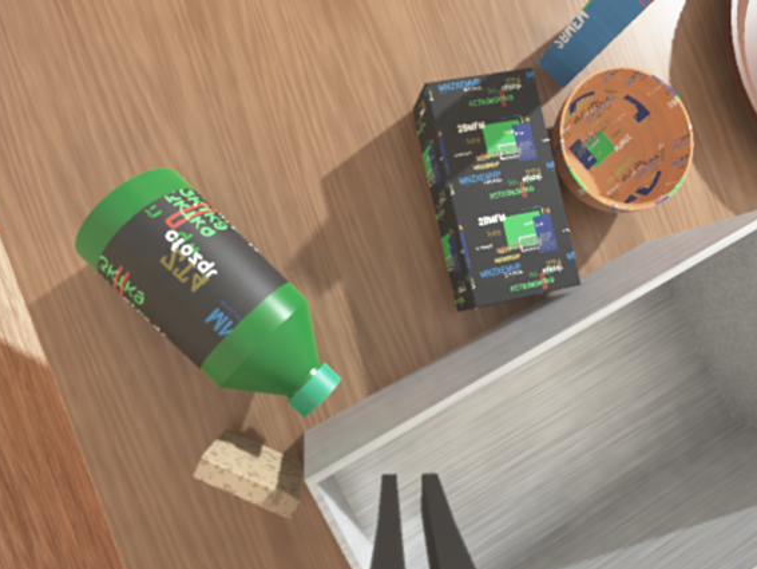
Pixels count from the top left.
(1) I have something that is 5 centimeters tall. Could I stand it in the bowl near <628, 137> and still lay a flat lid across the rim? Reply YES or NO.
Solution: NO.
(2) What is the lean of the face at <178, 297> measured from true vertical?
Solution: 71°.
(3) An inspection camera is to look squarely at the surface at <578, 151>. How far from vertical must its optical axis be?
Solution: 0°.
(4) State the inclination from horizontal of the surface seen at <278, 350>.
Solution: 37°.
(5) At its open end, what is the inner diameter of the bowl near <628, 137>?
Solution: 9 centimeters.
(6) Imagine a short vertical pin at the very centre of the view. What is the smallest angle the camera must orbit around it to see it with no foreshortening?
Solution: 79°.
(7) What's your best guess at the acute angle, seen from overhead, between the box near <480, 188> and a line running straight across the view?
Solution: 77°.
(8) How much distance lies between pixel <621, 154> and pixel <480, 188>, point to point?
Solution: 13 centimeters.
